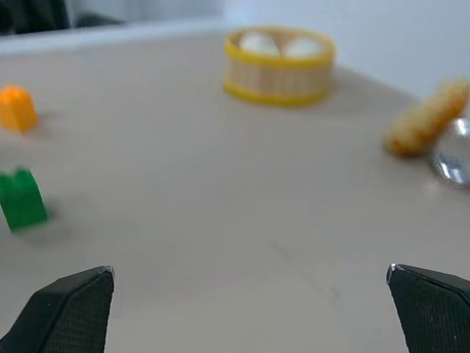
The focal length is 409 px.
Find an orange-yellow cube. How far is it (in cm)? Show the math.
Position in the image: (16, 108)
Opposite edges: (7, 85), (23, 134)
Size in pixels = √((23 - 7)² + (134 - 85)²) = 52 px
Real size ≈ 5.5 cm
Distance from the camera = focal length × real size / size in pixels = 409 × 5.5 / 52 = 43.3 cm
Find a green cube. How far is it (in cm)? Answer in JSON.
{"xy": [21, 199], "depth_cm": 31.5}
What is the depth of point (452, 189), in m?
0.395
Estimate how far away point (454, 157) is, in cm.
41.1
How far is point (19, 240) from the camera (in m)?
0.320
